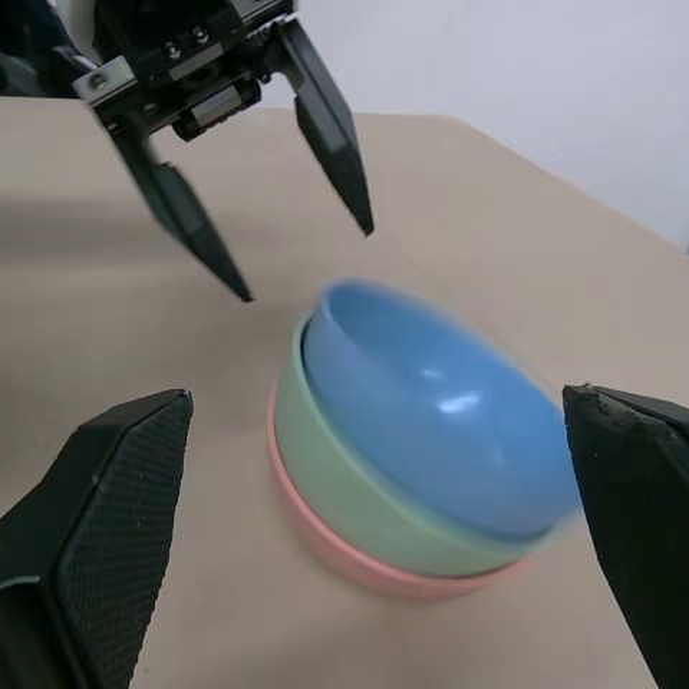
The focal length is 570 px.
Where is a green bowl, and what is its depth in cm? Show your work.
Location: (339, 474)
Endpoints: (278, 388), (478, 574)
Apparent size = √((478 − 278)² + (574 − 388)²) = 273 px
Physical size ≈ 10.3 cm
Distance from the camera = focal length × physical size / apparent size = 570 × 10.3 / 273 = 21.5 cm
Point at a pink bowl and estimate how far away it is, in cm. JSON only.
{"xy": [378, 564], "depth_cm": 21.0}
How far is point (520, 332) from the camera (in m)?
0.419
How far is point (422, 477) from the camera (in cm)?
19.8
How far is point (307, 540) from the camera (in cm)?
23.8
